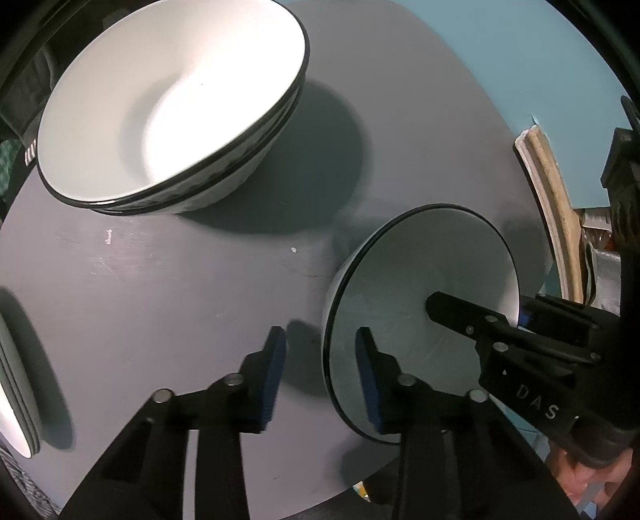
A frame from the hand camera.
<question>Verify: the surface at column 453, row 84 has smaller depth from the camera than the surface at column 267, row 195. Answer yes or no.</question>
<answer>no</answer>
<question>Verify: the surface at column 209, row 272 has smaller depth from the camera than the surface at column 270, row 384. Answer yes or no.</question>
<answer>no</answer>
<question>Verify: the surface at column 257, row 139 has smaller depth from the camera than the surface at column 508, row 235. Answer yes or no.</question>
<answer>yes</answer>
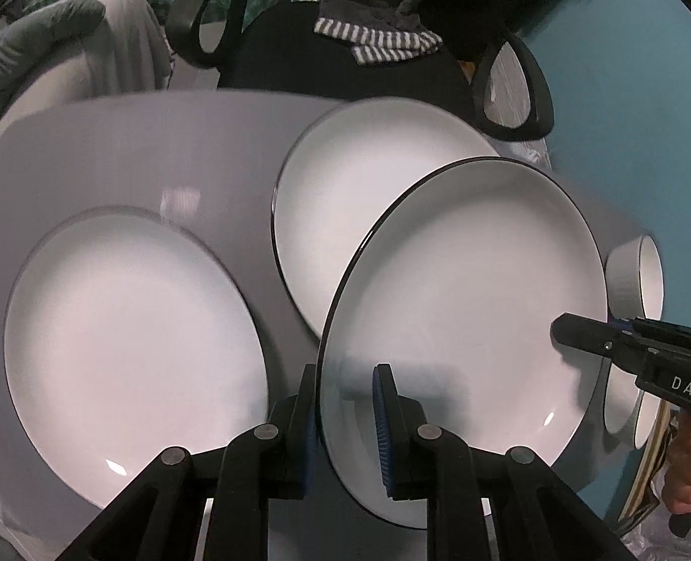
<question>Verify: the surface at column 223, row 125 has smaller depth from the camera than the surface at column 416, row 313. Answer yes or no.</question>
<answer>no</answer>
<question>Verify: the surface at column 564, row 309 has smaller depth from the camera than the surface at column 284, row 151. Answer yes or no.</question>
<answer>yes</answer>
